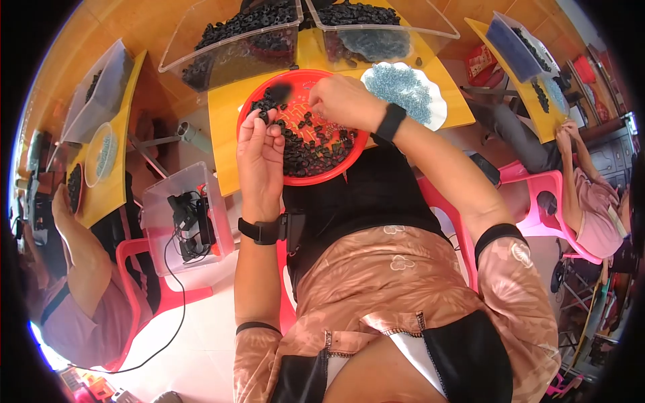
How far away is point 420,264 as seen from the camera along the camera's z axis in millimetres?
286

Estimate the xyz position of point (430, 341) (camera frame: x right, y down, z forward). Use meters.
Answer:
(0.101, 0.136, 0.155)

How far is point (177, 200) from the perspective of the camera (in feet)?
1.955

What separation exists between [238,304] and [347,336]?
197 mm

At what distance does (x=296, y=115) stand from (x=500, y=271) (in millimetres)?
410

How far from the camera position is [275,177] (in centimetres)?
28.5

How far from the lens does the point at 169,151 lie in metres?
0.874

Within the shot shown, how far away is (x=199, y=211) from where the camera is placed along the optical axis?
0.611 metres

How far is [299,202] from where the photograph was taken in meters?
0.474

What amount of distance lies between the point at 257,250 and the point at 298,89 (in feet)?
1.032

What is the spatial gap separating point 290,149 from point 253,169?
0.399 feet

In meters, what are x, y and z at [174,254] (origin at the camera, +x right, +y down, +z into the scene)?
(-0.562, 0.182, 0.591)

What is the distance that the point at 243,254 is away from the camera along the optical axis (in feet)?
0.976

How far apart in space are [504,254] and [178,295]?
2.996 ft

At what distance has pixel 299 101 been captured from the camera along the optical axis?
0.375 meters

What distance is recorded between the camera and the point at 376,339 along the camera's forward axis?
20.2cm

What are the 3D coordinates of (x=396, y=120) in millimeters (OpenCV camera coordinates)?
(83, -103, 231)
